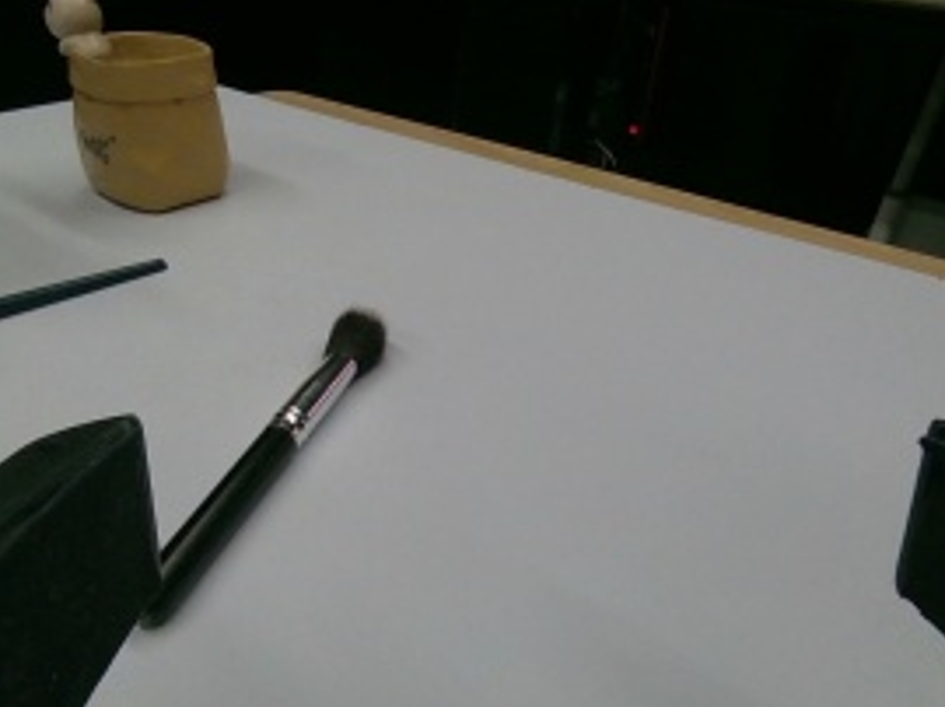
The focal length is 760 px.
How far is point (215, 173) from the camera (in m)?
0.419
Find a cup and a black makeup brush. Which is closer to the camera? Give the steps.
Cup: pixel (145, 110), depth: about 38.0 cm
Black makeup brush: pixel (358, 334), depth: about 27.7 cm
Comparison: 27.7 < 38.0
Closer to the camera: black makeup brush
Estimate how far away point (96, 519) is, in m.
0.074
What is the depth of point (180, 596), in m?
0.188
